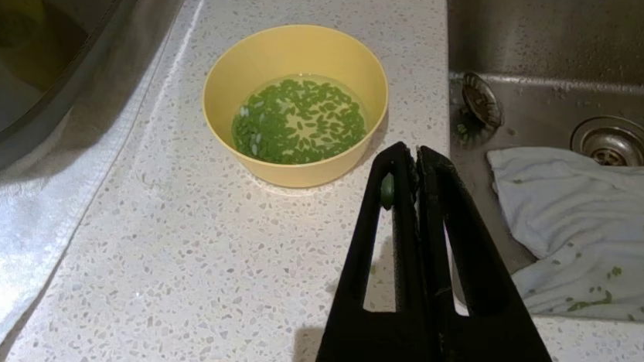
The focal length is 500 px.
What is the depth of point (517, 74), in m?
0.55
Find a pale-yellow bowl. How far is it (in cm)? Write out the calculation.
Position in the image: (290, 49)
Opposite edges: (239, 159), (358, 41)
Span in the image = √((358 − 239)² + (159 − 41)²) = 168 px
True span ≈ 10.6 cm
Distance from the camera = focal length × true span / span in the image = 500 × 10.6 / 168 = 31.5 cm
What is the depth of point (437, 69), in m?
0.37
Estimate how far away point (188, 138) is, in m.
0.33
